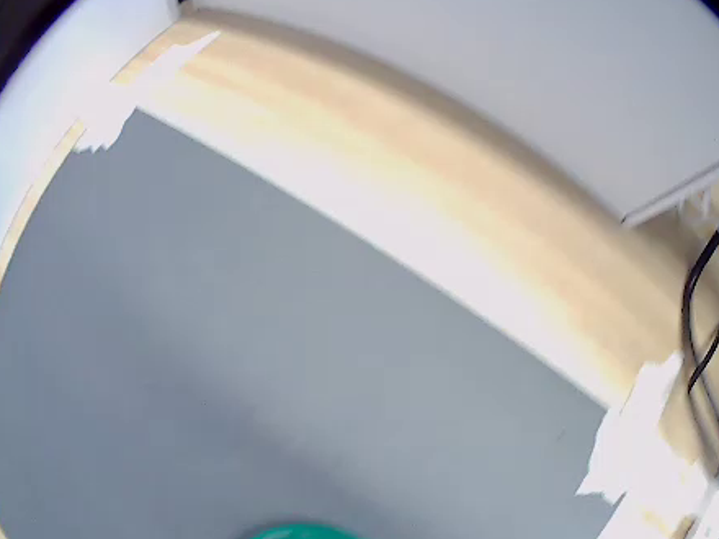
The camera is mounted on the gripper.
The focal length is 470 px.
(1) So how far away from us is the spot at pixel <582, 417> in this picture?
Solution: 189 millimeters.
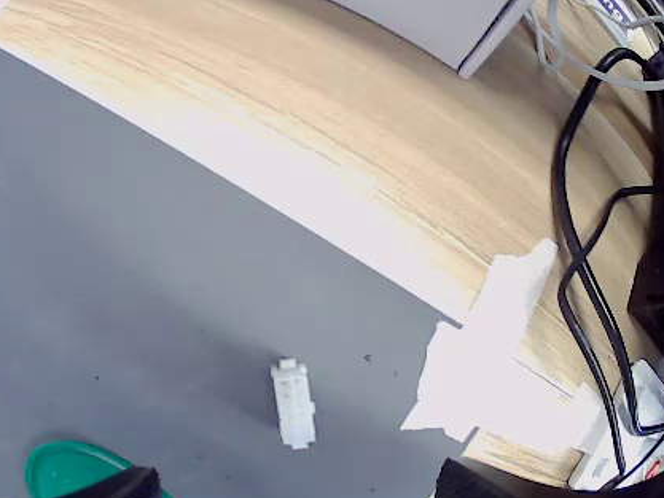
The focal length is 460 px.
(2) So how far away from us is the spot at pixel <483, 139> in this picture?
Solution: 177 millimeters.
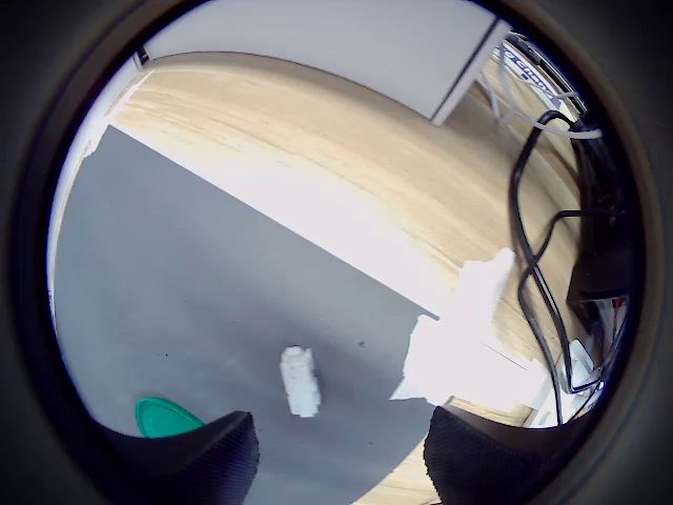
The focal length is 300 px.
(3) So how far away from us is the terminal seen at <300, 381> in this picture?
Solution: 104 millimeters.
